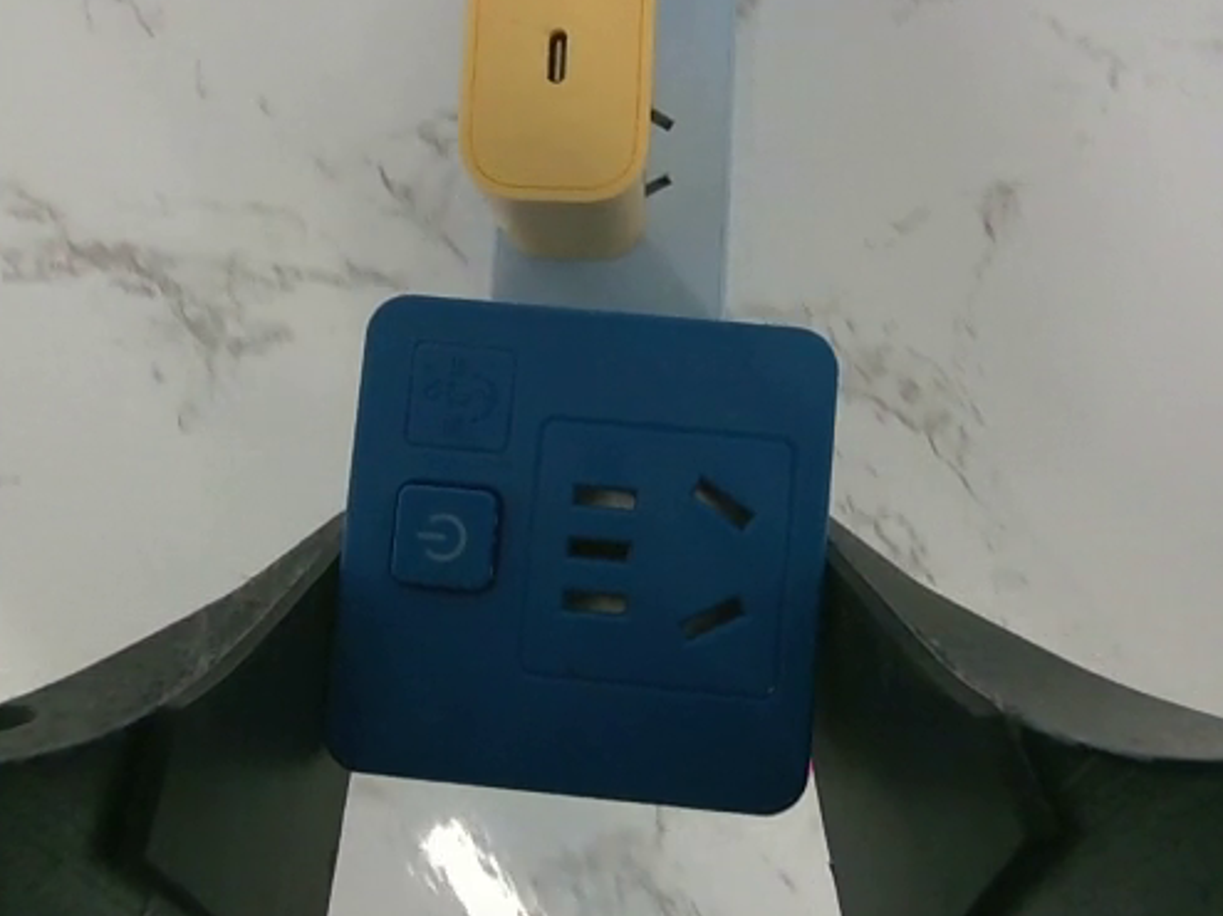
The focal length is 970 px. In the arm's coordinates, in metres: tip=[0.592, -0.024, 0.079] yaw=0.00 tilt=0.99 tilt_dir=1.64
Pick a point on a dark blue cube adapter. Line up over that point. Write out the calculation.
Dark blue cube adapter: at (587, 521)
Going straight down, the gripper lands at: (579, 533)
Offset right in the picture ≈ 0.004 m
Offset up in the picture ≈ 0.002 m
Picture right, in the arm's axes = (cos(yaw), sin(yaw)) = (cos(0.00), sin(0.00)) = (1.000, 0.000)
Picture up, in the arm's axes = (-sin(yaw), cos(yaw)) = (0.000, 1.000)
Move = offset right × picture right + offset up × picture up = 0.004 × (1.000, 0.000) + 0.002 × (0.000, 1.000) = (0.004, 0.002) m
Goal = tip + move = (0.592, -0.024) + (0.004, 0.002) = (0.596, -0.022) m
Distance to move = √(0.004² + 0.002²) = 0.004 m
Lined up already (within 0.02 m)? 0.004 < 0.02, so yes
